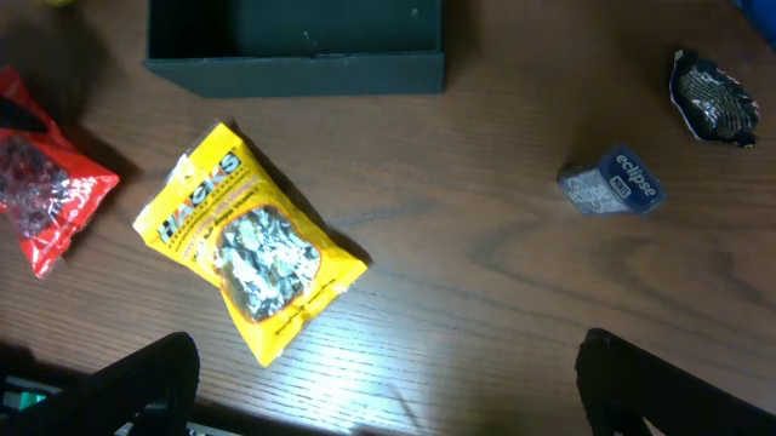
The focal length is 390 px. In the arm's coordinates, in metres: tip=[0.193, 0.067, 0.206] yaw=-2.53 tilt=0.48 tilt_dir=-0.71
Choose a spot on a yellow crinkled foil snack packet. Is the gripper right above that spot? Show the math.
Yellow crinkled foil snack packet: at (220, 222)
Going straight down, the gripper lands at: (419, 271)
Gap right in the image ≈ -0.150 m
Gap up in the image ≈ 0.037 m
Image right, in the arm's axes = (cos(yaw), sin(yaw)) = (cos(-2.53), sin(-2.53)) = (-0.819, -0.574)
Image up, in the arm's axes = (-sin(yaw), cos(yaw)) = (0.574, -0.819)
Move = gap right · image right + gap up · image up = -0.150 · (-0.819, -0.574) + 0.037 · (0.574, -0.819) = (0.144, 0.056) m
Target = tip + move = (0.193, 0.067) + (0.144, 0.056) = (0.337, 0.123) m
Distance to move = √(0.144² + 0.056²) = 0.155 m
Lined up (within 0.02 m)? 0.155 ≥ 0.02, so no
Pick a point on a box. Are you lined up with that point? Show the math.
Box: at (233, 47)
Going straight down, the gripper lands at: (419, 271)
Gap right in the image ≈ -0.156 m
Gap up in the image ≈ 0.183 m
Image right, in the arm's axes = (cos(yaw), sin(yaw)) = (cos(-2.53), sin(-2.53)) = (-0.819, -0.574)
Image up, in the arm's axes = (-sin(yaw), cos(yaw)) = (0.574, -0.819)
Move = gap right · image right + gap up · image up = -0.156 · (-0.819, -0.574) + 0.183 · (0.574, -0.819) = (0.233, -0.060) m
Target = tip + move = (0.193, 0.067) + (0.233, -0.060) = (0.426, 0.007) m
Distance to move = √(0.233² + (-0.060)²) = 0.241 m
Lined up (within 0.02 m)? 0.241 ≥ 0.02, so no
